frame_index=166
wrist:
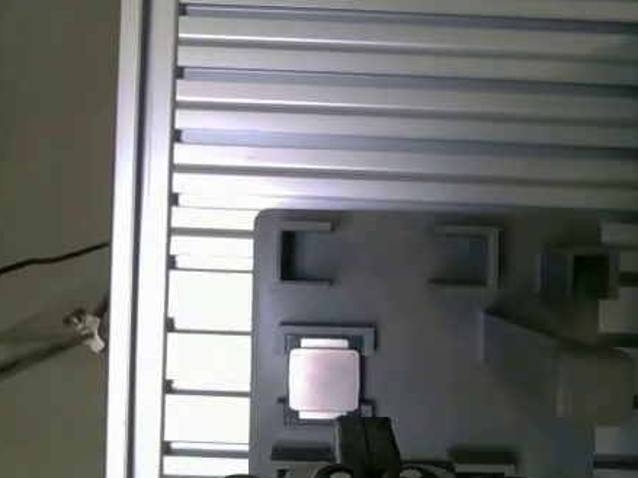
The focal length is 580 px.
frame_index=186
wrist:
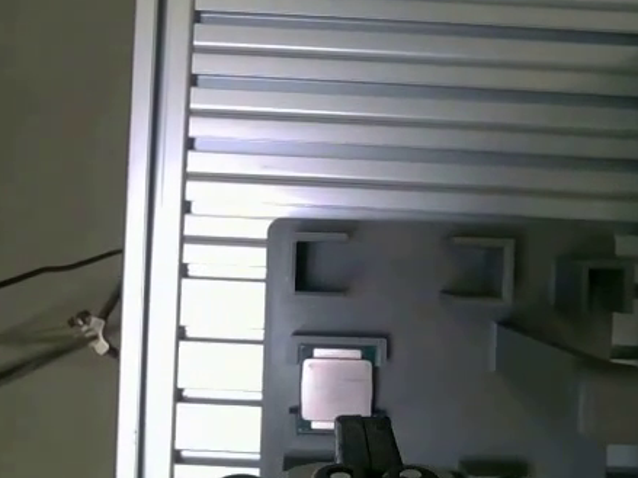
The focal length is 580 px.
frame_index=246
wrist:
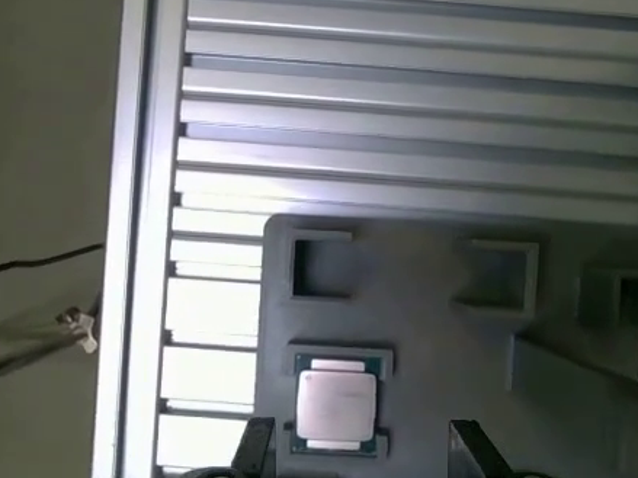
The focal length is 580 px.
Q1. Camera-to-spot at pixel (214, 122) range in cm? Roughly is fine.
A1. ~33 cm

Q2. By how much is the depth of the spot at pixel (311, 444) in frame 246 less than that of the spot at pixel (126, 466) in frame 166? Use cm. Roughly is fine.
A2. 5 cm

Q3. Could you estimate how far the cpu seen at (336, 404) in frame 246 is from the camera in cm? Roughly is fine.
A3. ~31 cm

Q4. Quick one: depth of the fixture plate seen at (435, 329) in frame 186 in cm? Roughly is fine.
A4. ~35 cm

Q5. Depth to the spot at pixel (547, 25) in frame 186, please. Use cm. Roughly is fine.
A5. ~36 cm

